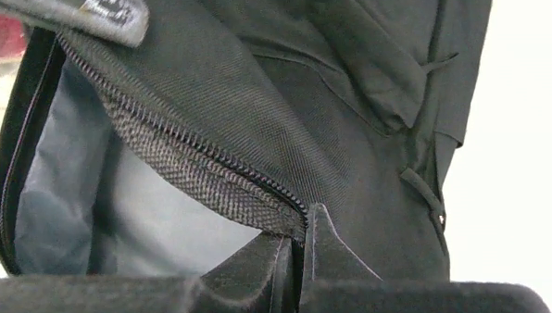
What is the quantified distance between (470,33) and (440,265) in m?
0.208

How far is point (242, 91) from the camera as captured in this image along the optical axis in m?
0.160

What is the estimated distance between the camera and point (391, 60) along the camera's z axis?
0.294 m

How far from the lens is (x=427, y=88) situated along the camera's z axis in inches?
12.58

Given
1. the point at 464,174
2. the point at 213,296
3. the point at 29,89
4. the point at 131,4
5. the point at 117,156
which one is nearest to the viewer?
the point at 213,296

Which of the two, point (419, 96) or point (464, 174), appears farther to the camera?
point (464, 174)

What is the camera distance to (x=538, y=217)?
41.7cm

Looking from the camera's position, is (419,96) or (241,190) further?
(419,96)

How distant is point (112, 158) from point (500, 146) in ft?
1.196

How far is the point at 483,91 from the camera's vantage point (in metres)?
0.390

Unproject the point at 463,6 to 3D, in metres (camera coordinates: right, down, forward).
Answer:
(0.168, -0.135, 0.343)

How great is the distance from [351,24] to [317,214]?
7.65 inches

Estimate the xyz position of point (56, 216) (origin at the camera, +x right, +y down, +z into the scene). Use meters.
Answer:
(-0.125, 0.034, 0.244)

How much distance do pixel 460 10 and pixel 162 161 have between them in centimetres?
31.5

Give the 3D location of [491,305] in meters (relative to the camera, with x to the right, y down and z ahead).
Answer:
(0.017, 0.012, 0.030)

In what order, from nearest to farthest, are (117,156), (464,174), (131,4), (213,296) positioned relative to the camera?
(213,296), (131,4), (117,156), (464,174)

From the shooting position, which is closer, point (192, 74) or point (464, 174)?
point (192, 74)

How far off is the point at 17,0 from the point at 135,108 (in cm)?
3.9

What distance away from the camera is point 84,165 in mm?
253

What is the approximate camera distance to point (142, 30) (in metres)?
0.133

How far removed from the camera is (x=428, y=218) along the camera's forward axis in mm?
326

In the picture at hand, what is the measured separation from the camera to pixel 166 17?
152mm

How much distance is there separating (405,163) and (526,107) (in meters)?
0.195
